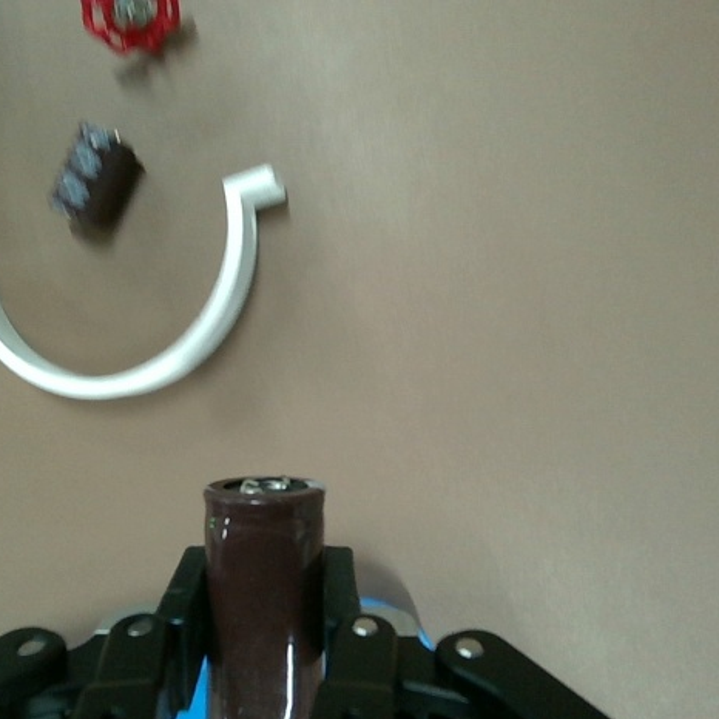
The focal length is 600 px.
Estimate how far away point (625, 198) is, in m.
0.283
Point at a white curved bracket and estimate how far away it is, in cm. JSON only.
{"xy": [256, 189], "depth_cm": 29.0}
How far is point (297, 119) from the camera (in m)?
0.310
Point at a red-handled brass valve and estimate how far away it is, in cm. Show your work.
Location: (125, 23)
Endpoints: (85, 27), (178, 27)
Size in pixels = 178 − 85 = 93 px
Physical size ≈ 4.7 cm
Depth = focal length × physical size / size in pixels = 600 × 4.7 / 93 = 30.3 cm
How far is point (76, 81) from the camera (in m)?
0.333
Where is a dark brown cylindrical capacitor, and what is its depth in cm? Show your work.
Location: (263, 520)
Endpoints: (212, 608), (321, 608)
Size in pixels = 321 − 212 = 109 px
Physical size ≈ 2.5 cm
Depth = focal length × physical size / size in pixels = 600 × 2.5 / 109 = 13.8 cm
